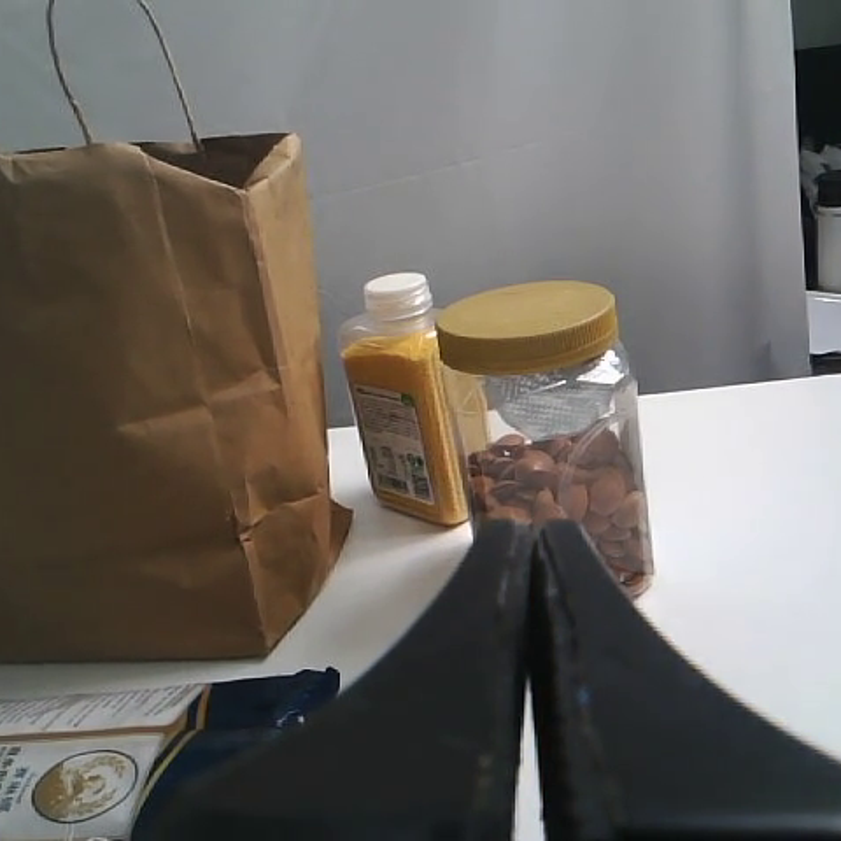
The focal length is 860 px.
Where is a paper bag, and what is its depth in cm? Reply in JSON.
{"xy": [148, 515], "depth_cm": 43.6}
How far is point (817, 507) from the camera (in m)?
0.52
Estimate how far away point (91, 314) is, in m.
0.41
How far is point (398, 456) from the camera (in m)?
0.55
